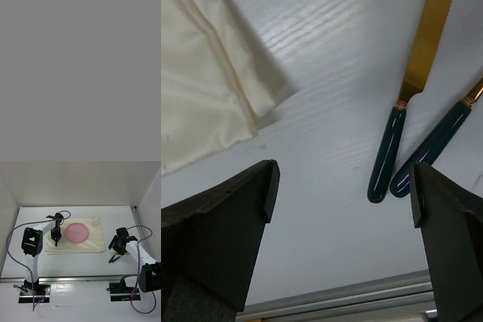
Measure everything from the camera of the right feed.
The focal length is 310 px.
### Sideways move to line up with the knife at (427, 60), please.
right: 5 cm

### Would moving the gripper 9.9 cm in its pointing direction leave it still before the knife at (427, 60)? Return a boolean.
false

